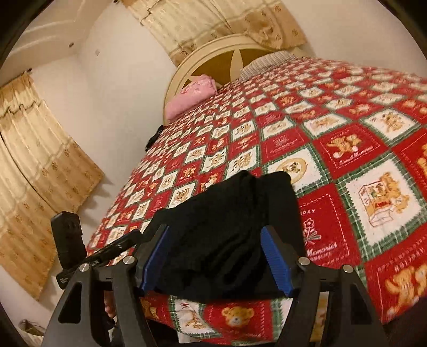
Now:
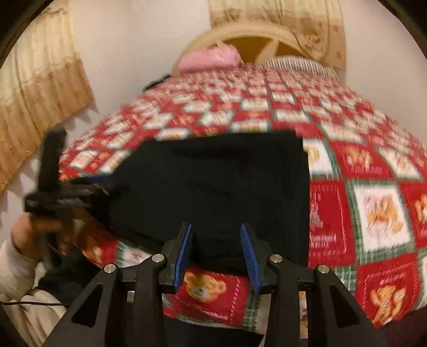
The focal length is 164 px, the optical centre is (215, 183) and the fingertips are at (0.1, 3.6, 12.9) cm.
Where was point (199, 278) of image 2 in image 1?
[233, 310]
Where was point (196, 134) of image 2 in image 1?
[201, 187]
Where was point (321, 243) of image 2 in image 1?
[324, 254]
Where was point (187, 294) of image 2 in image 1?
[227, 324]
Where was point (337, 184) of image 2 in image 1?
[328, 187]
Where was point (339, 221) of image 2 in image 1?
[336, 225]
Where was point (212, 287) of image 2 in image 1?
[244, 314]
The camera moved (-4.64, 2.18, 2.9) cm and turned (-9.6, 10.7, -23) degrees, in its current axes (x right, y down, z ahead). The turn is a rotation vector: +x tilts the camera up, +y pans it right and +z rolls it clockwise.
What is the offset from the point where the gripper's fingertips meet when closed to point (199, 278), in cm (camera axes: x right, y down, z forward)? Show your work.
Same point in image 1: (233, 310)
Lens distortion: too large to triangulate
Depth by eye: about 13.7 cm
Right of the camera: about -1.5 cm
Down from the camera: about 8.9 cm
From the fingertips = (right, down, depth) - fingertips = (-1.5, 8.9, 13.7) - (0.1, 3.6, 12.9) = (-1.6, 5.3, 0.8) cm
Between the fingers? no
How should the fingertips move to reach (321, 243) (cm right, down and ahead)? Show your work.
Same point in image 1: (324, 254)
Lens distortion: too large to triangulate
Depth by eye: about 11.6 cm
Right of the camera: about 9.4 cm
Down from the camera: about 5.3 cm
From the fingertips = (right, down, depth) - fingertips = (9.4, 5.3, 11.6) - (0.1, 3.6, 12.9) = (9.3, 1.7, -1.3) cm
Between the fingers? no
